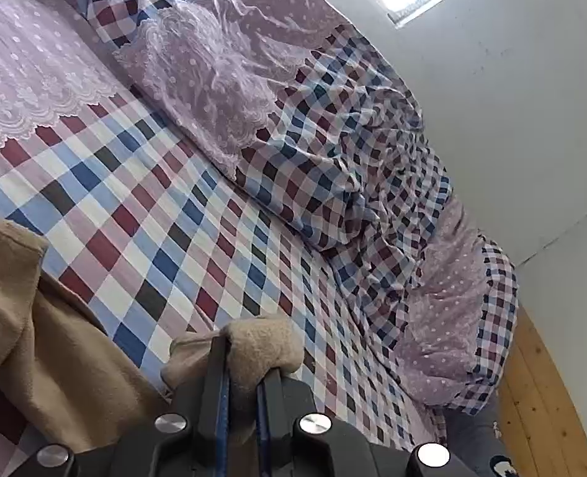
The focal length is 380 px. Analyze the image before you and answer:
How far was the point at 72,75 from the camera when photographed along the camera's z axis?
0.326 m

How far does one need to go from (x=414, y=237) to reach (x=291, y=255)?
462 mm

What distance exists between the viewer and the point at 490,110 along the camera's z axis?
120.7cm

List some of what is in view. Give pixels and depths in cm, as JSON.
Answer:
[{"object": "checked bed sheet", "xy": [152, 224], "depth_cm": 32.0}]

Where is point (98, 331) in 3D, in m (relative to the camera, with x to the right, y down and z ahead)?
(-0.096, 0.046, 0.169)

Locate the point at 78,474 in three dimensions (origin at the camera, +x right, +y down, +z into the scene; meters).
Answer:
(-0.041, 0.048, 0.057)

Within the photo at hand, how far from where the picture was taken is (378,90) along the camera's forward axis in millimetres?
803

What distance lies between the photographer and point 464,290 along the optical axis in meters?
0.904

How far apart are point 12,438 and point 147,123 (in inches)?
14.68

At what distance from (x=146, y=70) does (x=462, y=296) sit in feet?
2.775

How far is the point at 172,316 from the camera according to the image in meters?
0.273

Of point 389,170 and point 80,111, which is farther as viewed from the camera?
point 389,170

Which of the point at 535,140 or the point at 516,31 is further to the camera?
the point at 535,140

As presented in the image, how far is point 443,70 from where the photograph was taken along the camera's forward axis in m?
1.147

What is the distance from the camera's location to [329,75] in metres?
0.706

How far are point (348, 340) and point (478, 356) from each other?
0.441 metres

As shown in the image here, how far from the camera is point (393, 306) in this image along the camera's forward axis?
77.1 centimetres

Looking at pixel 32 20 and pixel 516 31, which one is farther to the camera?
pixel 516 31
